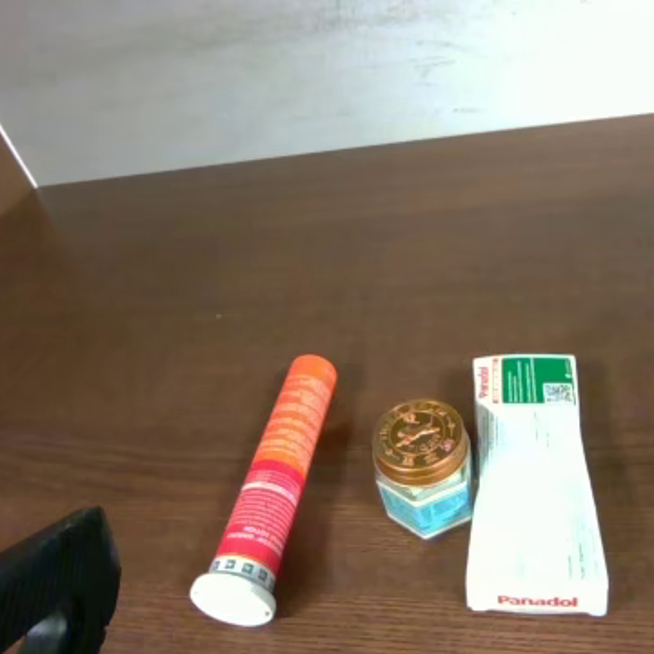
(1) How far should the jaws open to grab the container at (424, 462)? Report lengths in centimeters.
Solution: around 3.9 centimetres
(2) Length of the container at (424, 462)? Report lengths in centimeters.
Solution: around 6.1 centimetres
